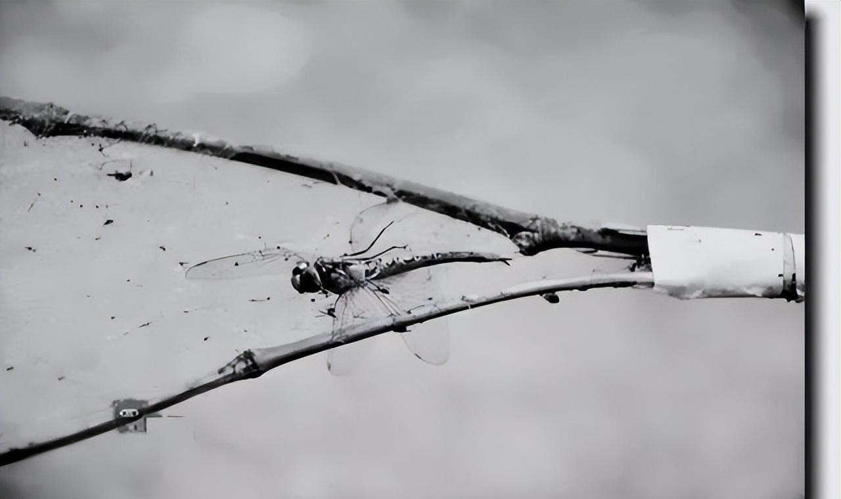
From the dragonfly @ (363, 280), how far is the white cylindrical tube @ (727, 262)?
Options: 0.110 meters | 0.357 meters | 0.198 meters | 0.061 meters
0.110 meters
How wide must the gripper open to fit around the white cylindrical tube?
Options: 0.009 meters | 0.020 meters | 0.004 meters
0.020 meters
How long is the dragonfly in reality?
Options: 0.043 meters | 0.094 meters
0.094 meters
